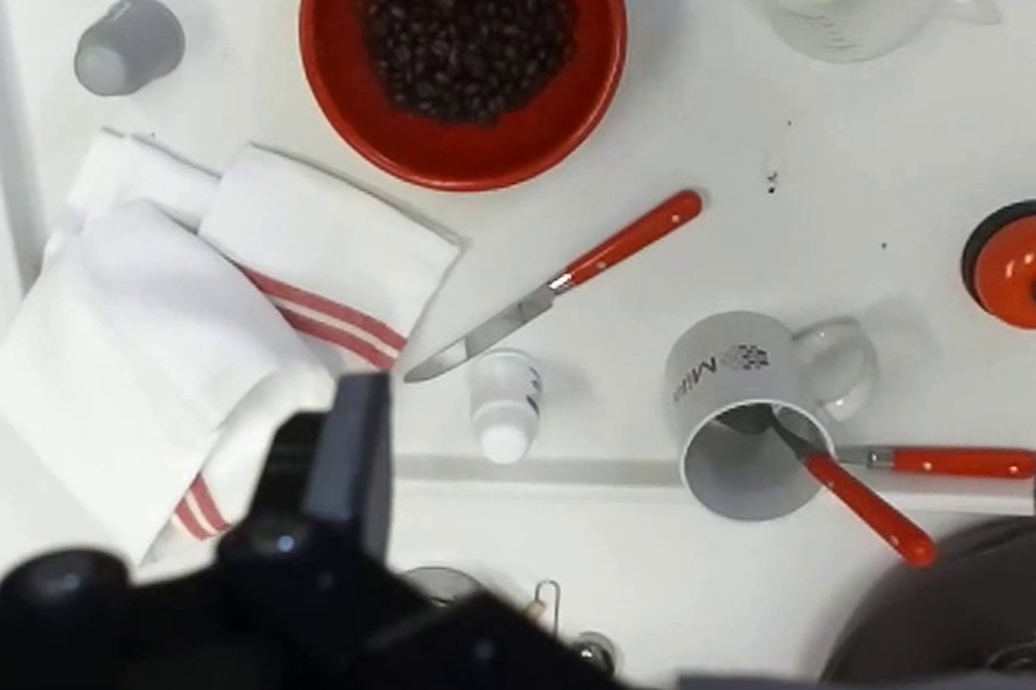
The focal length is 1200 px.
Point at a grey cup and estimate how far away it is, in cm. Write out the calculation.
Pixel: (129, 48)
Edge pixels: (107, 12), (146, 83)
Span in pixels = √((146 - 107)² + (83 - 12)²) = 81 px
Actual span ≈ 4.5 cm
Distance = focal length · actual span / span in pixels = 1200 · 4.5 / 81 = 66.7 cm
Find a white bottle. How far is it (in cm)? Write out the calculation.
Pixel: (506, 406)
Edge pixels: (504, 349), (504, 464)
Span in pixels = 464 - 349 = 115 px
Actual span ≈ 7.0 cm
Distance = focal length · actual span / span in pixels = 1200 · 7.0 / 115 = 73.0 cm
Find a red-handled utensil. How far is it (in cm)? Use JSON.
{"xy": [875, 509], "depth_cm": 64.4}
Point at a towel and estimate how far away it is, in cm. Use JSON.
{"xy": [144, 328], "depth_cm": 66.7}
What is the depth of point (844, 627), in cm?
80.5
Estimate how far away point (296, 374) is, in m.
0.68
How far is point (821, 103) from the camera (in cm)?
65.1
